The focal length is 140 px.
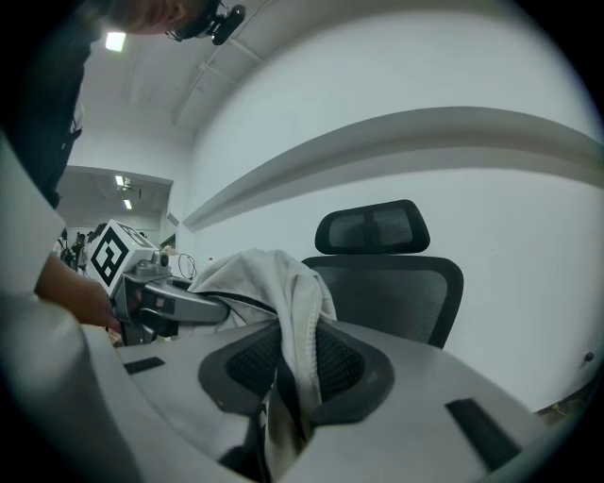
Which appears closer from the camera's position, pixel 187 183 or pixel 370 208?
pixel 370 208

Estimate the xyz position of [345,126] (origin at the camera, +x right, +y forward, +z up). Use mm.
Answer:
(155, 414, 415)

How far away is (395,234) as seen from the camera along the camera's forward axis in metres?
0.369

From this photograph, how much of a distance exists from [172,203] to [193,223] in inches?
20.10

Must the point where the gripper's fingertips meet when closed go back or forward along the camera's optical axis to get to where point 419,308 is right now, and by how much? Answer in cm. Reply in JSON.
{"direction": "forward", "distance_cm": 19.6}

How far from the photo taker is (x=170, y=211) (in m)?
1.511

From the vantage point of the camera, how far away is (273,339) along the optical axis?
0.088 meters

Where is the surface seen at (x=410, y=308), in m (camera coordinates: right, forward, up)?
(0.299, 0.319, -0.183)

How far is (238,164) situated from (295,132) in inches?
18.22

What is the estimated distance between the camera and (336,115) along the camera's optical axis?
42.6 centimetres

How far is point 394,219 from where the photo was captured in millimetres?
375

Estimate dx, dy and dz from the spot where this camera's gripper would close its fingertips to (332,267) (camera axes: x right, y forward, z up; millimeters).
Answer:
(113, 381, -33)

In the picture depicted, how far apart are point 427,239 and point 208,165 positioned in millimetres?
1683

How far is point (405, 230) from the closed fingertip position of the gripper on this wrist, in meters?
0.386

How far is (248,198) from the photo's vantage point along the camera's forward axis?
0.960m

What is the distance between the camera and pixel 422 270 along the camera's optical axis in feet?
1.029

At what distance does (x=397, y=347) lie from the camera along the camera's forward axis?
5.6cm

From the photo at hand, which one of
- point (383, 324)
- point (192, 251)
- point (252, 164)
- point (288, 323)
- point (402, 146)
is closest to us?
point (288, 323)

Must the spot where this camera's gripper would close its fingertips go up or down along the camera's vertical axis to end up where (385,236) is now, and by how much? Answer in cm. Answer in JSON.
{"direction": "up", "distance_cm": 7.3}

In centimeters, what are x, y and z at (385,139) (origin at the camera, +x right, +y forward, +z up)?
(33.2, 44.7, 41.5)

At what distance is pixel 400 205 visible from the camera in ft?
1.198

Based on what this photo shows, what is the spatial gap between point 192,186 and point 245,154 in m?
1.203

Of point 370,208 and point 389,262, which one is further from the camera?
point 370,208

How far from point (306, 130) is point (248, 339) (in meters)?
0.683

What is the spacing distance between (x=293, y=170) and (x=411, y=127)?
583 millimetres

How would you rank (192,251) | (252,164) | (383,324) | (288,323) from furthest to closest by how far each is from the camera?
(192,251) > (252,164) > (383,324) > (288,323)

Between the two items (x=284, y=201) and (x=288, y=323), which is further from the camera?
(x=284, y=201)
